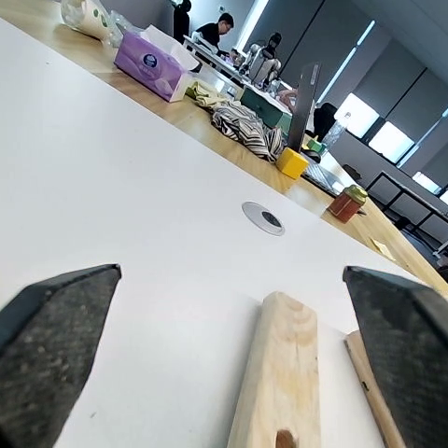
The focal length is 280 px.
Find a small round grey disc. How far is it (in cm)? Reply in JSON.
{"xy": [257, 214], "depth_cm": 31.9}
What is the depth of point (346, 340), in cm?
22.1
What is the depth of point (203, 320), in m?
0.16
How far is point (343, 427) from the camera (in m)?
0.16
